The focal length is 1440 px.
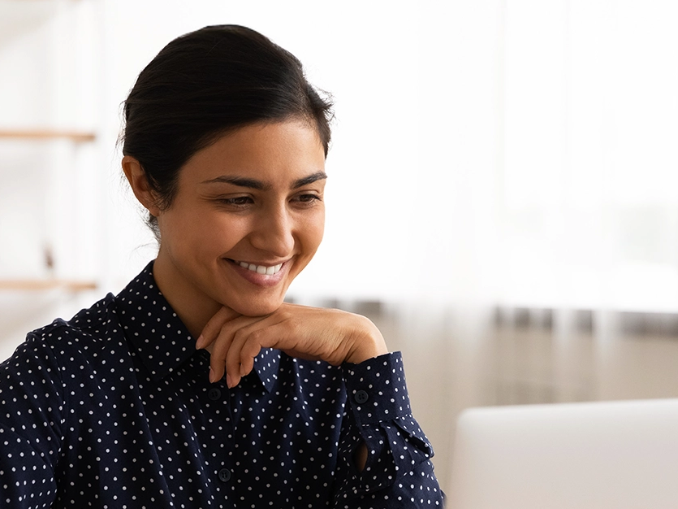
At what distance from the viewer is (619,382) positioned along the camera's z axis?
299 cm

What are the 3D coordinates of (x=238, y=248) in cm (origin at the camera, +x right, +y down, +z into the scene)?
(-11, -1, 151)

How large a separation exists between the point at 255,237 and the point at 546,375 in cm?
182

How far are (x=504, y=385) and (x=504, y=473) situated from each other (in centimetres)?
241

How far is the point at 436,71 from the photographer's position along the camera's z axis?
3.61 meters

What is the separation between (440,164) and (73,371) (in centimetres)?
223

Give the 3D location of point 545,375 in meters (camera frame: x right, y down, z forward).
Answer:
(0.46, 0.27, 3.22)

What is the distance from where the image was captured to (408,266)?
3729 mm

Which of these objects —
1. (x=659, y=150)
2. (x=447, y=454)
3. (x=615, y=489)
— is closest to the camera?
(x=615, y=489)

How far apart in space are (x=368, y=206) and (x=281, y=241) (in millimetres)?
2502

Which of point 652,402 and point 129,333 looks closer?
point 652,402

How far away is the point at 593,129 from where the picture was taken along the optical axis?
3.10m

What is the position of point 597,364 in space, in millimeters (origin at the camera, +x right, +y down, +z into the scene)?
(536, 229, 3033)

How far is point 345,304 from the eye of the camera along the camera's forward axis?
4097 mm

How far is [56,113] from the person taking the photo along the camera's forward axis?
4.45 meters

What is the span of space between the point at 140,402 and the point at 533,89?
77.3 inches

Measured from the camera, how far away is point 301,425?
5.13 feet

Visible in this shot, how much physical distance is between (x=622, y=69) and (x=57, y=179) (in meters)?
2.05

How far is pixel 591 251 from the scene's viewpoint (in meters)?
3.10

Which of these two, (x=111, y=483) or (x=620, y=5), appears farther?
(x=620, y=5)

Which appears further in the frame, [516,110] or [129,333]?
[516,110]

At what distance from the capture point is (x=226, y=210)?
1.50m

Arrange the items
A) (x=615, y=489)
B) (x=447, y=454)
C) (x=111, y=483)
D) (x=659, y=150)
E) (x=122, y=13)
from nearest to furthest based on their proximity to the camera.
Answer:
(x=615, y=489) → (x=111, y=483) → (x=659, y=150) → (x=447, y=454) → (x=122, y=13)
